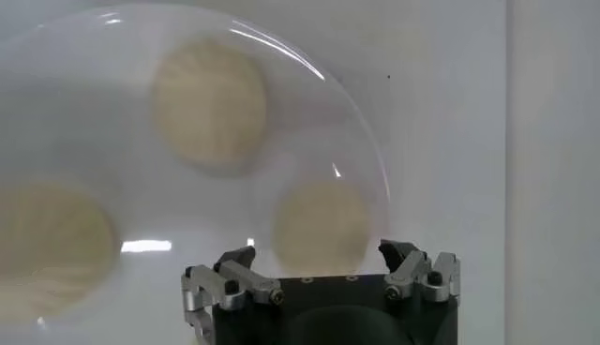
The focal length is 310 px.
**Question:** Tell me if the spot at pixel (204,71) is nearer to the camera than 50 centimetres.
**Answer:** yes

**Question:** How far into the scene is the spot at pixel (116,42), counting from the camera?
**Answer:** about 21.1 centimetres

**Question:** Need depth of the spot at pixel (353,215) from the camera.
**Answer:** about 27.9 centimetres

